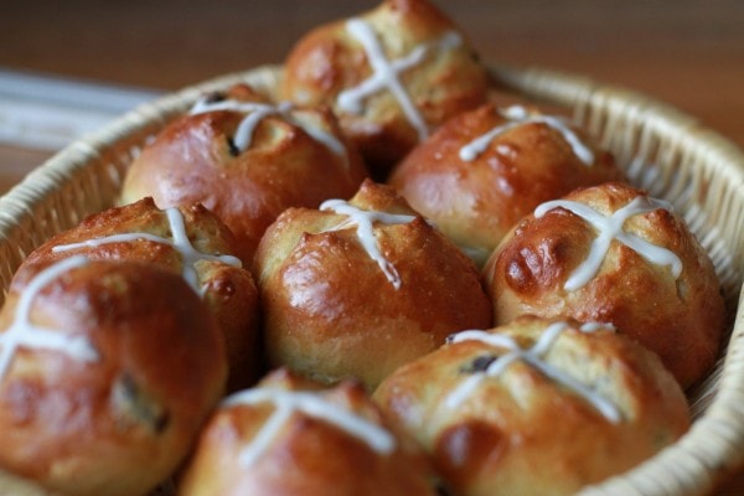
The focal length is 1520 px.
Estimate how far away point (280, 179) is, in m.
0.458
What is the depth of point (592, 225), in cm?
42.4
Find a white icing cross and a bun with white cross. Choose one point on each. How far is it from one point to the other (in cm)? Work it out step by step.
White icing cross: at (174, 242), depth ≈ 41.3 cm
Bun with white cross: at (247, 161), depth ≈ 45.8 cm
Difference across the image ≈ 2.9 cm
Depth difference = 45.8 - 41.3 = 4.5 cm
Straight-line distance = √(difference across the image² + depth difference²) = √(2.9² + 4.5²) = 5.4 cm
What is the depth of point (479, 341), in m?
0.384
